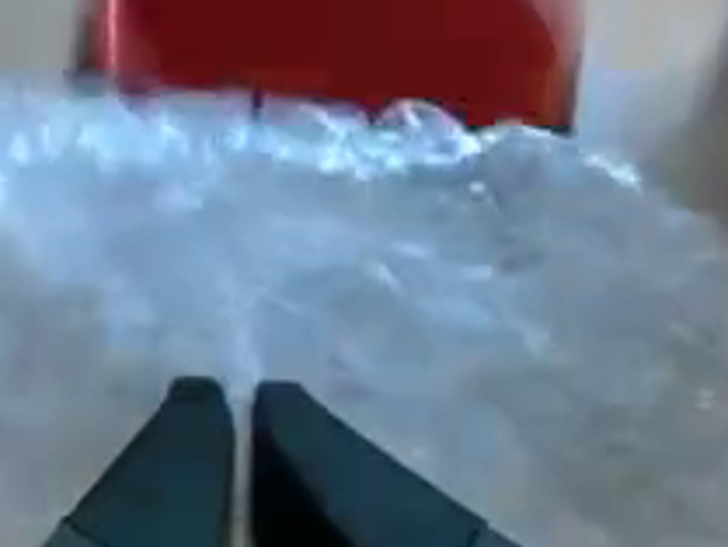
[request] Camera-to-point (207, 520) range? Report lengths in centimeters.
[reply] around 7.4 centimetres
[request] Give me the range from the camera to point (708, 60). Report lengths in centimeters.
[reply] around 36.6 centimetres
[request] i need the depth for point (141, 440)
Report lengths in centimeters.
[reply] around 8.9 centimetres
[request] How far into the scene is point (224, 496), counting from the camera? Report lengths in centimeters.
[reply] around 8.0 centimetres
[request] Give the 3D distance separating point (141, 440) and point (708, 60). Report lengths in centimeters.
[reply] around 31.2 centimetres
